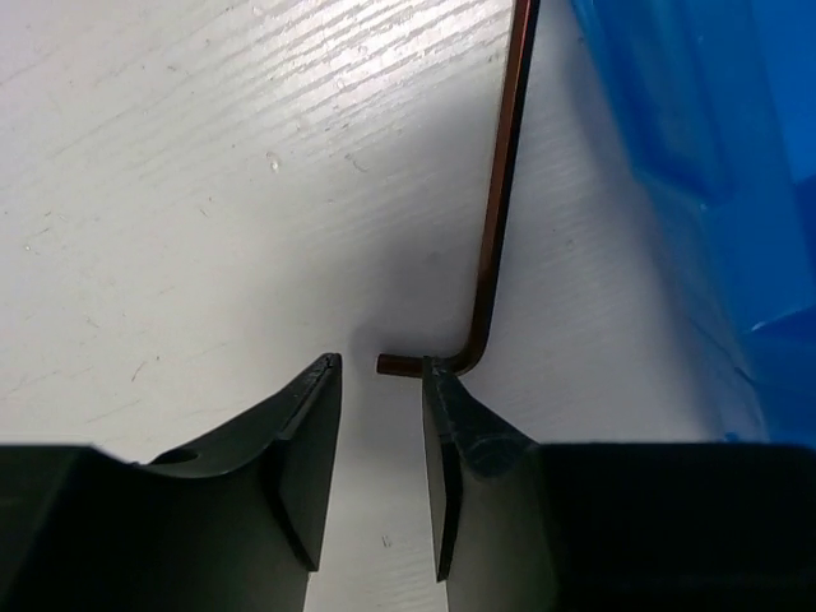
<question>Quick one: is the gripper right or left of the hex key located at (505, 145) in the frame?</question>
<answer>left</answer>
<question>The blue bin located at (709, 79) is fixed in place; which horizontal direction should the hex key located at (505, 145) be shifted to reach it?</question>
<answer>right</answer>
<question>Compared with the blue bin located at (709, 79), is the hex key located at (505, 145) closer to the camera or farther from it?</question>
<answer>farther</answer>
